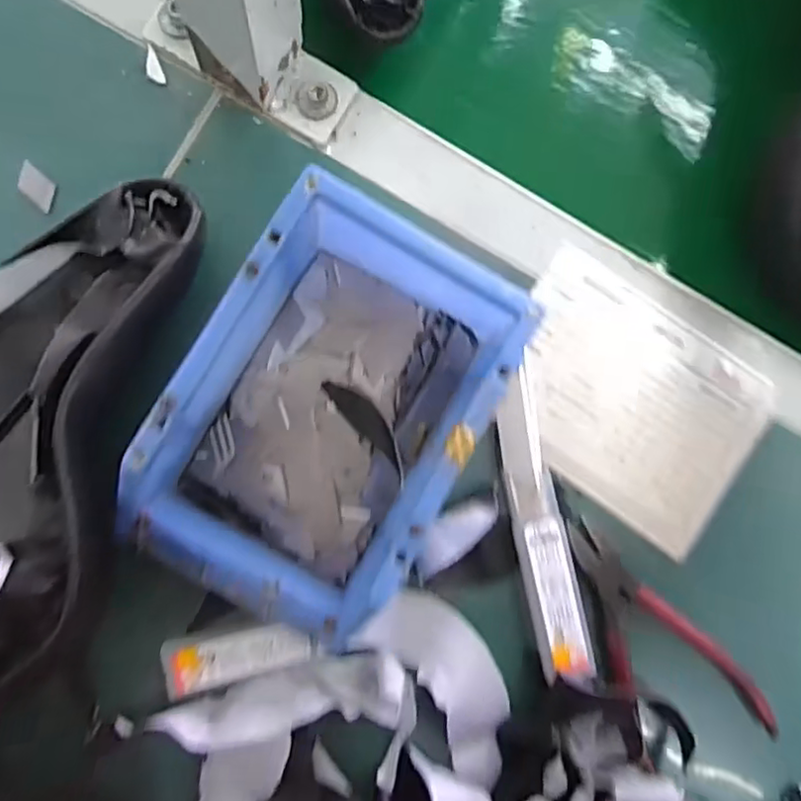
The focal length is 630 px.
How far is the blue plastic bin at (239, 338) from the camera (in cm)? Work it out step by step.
Edges: (433, 237), (215, 594)
True span ~ 18.9 cm
Span in pixels = sqrt((433 - 215)**2 + (594 - 237)**2) = 418 px
Distance from the camera = focal length * true span / span in pixels = 630 * 18.9 / 418 = 28.5 cm
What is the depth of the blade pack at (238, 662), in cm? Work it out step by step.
Edges: (165, 686), (314, 640)
True span ~ 7.6 cm
Span in pixels = sqrt((314 - 165)**2 + (686 - 640)**2) = 156 px
Distance from the camera = focal length * true span / span in pixels = 630 * 7.6 / 156 = 30.7 cm
